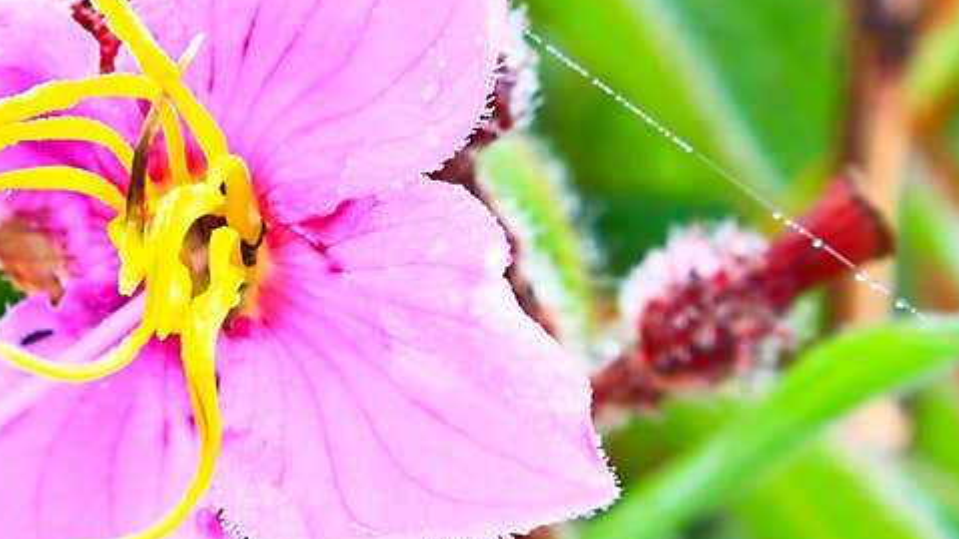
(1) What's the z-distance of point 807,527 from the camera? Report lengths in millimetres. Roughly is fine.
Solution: 295
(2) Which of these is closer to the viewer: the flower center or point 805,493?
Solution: flower center
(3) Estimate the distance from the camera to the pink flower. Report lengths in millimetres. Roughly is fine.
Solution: 194
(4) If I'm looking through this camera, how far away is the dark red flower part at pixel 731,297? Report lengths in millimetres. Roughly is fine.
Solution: 220
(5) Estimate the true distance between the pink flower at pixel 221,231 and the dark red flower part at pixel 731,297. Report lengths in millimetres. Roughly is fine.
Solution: 45
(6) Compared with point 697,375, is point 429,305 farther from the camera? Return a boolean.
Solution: False
